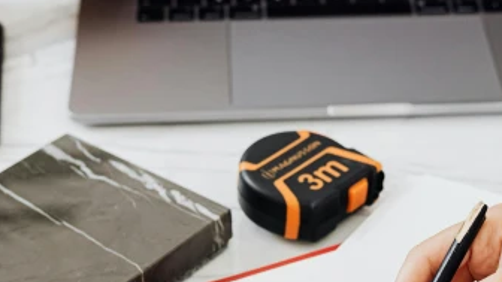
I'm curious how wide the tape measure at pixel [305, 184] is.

0.075 metres

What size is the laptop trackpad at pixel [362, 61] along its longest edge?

0.155 metres

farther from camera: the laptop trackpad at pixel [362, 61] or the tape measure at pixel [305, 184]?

the laptop trackpad

